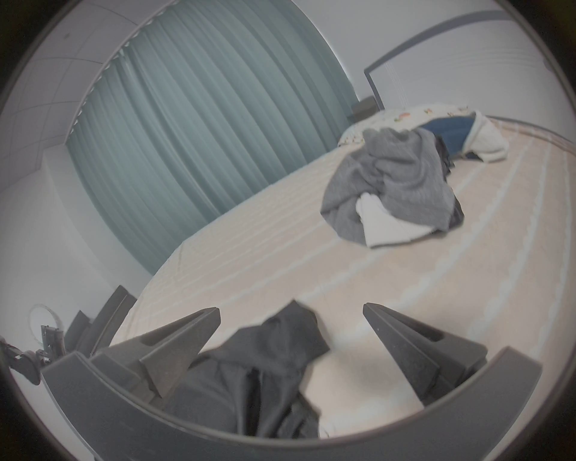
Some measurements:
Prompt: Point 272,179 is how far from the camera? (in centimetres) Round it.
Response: 138 centimetres

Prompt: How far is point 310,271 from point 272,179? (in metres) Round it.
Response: 1.26 metres

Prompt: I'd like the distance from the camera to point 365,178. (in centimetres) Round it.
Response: 24 centimetres

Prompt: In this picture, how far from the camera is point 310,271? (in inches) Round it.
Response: 10 inches

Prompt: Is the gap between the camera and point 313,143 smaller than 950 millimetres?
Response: No

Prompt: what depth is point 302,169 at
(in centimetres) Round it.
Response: 97 centimetres

